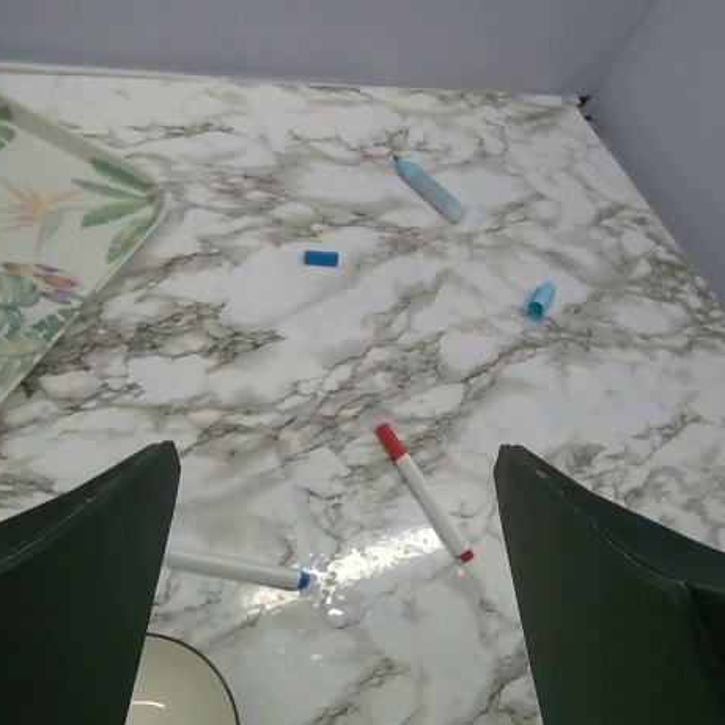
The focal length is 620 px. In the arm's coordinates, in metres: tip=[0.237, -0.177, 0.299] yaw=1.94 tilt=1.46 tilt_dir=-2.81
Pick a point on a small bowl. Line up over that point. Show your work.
Small bowl: at (183, 714)
Where the gripper would land: (208, 658)
Offset right in the picture ≈ -0.014 m
Offset up in the picture ≈ -0.035 m
Picture right, in the arm's axes = (cos(yaw), sin(yaw)) = (cos(1.94), sin(1.94)) = (-0.361, 0.933)
Picture up, in the arm's axes = (-sin(yaw), cos(yaw)) = (-0.933, -0.361)
Move = offset right × picture right + offset up × picture up = -0.014 × (-0.361, 0.933) + (-0.035) × (-0.933, -0.361) = (0.038, 0.000) m
New position = tip + move = (0.237, -0.177) + (0.038, 0.000) = (0.275, -0.177) m
Distance to move = √(0.038² + 0.000²) = 0.038 m
Lined up before moving (within 0.02 m)? 0.038 ≥ 0.02, so no
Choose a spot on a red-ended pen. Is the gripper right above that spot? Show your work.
Red-ended pen: at (445, 527)
Where the gripper would land: (208, 658)
Offset right in the picture ≈ 0.165 m
Offset up in the picture ≈ 0.101 m
Picture right, in the arm's axes = (cos(yaw), sin(yaw)) = (cos(1.94), sin(1.94)) = (-0.361, 0.933)
Picture up, in the arm's axes = (-sin(yaw), cos(yaw)) = (-0.933, -0.361)
Move = offset right × picture right + offset up × picture up = 0.165 × (-0.361, 0.933) + 0.101 × (-0.933, -0.361) = (-0.154, 0.117) m
New position = tip + move = (0.237, -0.177) + (-0.154, 0.117) = (0.083, -0.060) m
Distance to move = √((-0.154)² + 0.117²) = 0.193 m
Lined up (within 0.02 m)? 0.193 ≥ 0.02, so no
